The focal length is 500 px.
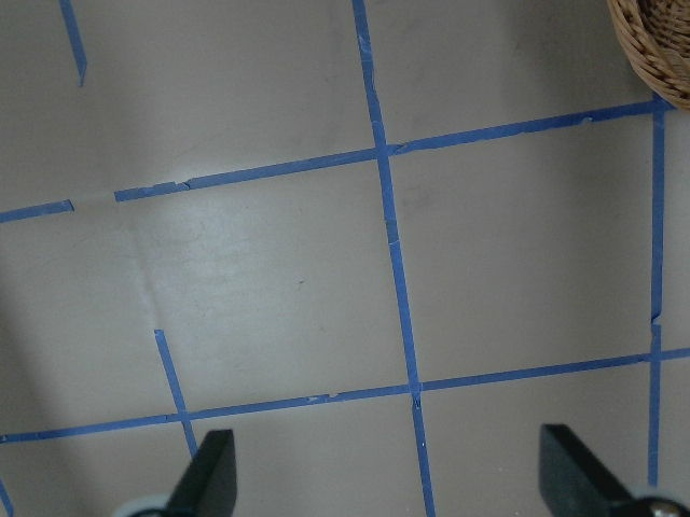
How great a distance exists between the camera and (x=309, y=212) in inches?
18.07

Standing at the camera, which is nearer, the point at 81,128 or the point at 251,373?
the point at 81,128

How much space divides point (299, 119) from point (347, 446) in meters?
0.340

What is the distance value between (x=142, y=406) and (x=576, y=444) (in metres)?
0.494

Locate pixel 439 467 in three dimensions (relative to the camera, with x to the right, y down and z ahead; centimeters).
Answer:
(10.0, 22.4, 53.8)

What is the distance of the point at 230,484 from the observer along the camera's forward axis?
0.140 metres

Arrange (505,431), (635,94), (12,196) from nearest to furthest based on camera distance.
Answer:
1. (635,94)
2. (12,196)
3. (505,431)

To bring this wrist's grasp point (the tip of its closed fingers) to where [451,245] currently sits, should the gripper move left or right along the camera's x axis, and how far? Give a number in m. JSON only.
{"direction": "right", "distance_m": 0.085}

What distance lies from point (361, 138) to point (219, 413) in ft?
1.041

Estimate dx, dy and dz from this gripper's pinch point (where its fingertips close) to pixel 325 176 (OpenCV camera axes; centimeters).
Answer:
(-3.1, -13.3, 28.8)

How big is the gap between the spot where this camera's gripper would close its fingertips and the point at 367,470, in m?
0.419

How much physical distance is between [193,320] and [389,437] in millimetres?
238

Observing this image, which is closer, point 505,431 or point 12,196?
point 12,196

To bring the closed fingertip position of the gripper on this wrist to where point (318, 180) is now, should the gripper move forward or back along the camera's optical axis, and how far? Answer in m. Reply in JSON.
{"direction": "forward", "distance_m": 0.289}

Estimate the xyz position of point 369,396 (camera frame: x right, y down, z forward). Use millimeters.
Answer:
(24, 141, 515)

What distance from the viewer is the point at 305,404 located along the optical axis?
521mm

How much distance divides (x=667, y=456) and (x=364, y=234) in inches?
15.81

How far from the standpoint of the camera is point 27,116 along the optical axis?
0.443m

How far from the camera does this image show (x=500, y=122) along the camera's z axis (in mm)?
429

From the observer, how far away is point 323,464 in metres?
0.543

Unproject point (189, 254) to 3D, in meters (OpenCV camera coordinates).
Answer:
(-0.149, -0.005, 0.475)

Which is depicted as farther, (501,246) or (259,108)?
(501,246)

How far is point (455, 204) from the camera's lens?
1.482ft

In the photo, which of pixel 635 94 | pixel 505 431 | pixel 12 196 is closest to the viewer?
pixel 635 94

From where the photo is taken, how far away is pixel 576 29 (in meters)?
0.405

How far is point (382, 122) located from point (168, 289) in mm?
257

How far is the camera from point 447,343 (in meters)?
0.493
